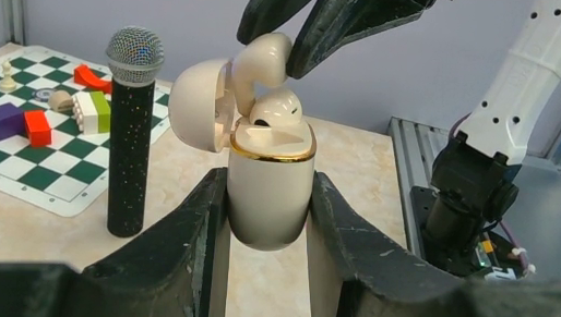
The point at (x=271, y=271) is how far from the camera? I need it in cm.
52.2 centimeters.

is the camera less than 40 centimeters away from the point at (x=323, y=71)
no

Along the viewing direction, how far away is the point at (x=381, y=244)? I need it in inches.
Approximately 3.5 inches.

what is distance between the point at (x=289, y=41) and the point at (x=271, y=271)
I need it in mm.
Around 425 millimeters.

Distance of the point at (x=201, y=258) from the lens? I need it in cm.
The camera is 8.8 centimeters from the point at (x=201, y=258).

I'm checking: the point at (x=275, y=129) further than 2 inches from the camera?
yes

